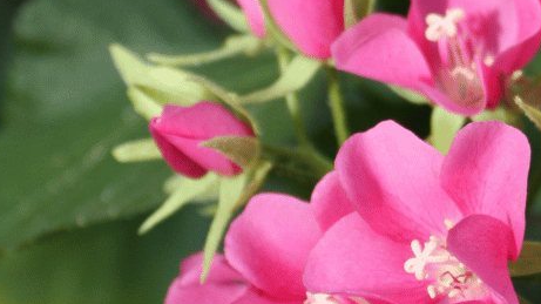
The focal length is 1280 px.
1. I want to know how far the flower center near (457,58) is from the camera. (in mm) Reply in plain English.
Approximately 212 mm.
2. What size is the flower center near (457,58) along its longest edge? (in mm) Reply in plain English.
Maybe 16 mm.
